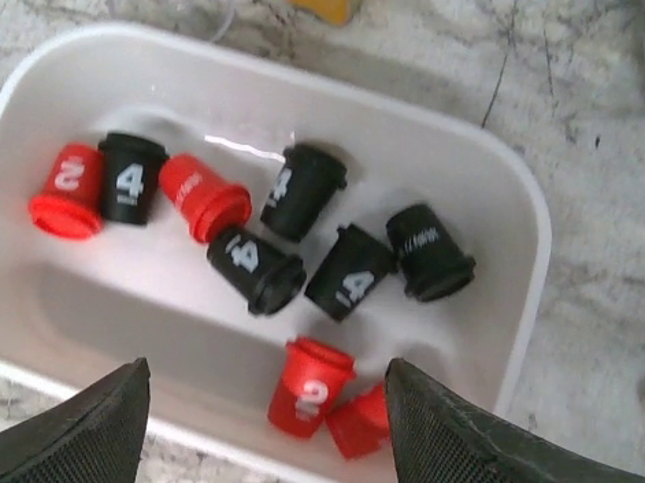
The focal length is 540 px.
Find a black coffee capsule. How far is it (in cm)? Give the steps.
Position in the image: (434, 267)
Edges: (417, 205), (446, 295)
Apparent span = sqrt((446 - 417)^2 + (295 - 205)^2) = 95 px
Real span ≈ 4.6 cm
Distance from the camera = focal length * real span / apparent span = 540 * 4.6 / 95 = 26.1 cm
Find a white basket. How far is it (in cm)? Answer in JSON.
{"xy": [48, 312], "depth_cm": 28.2}
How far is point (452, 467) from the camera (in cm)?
9.6
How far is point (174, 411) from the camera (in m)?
0.241
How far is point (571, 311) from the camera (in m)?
0.279
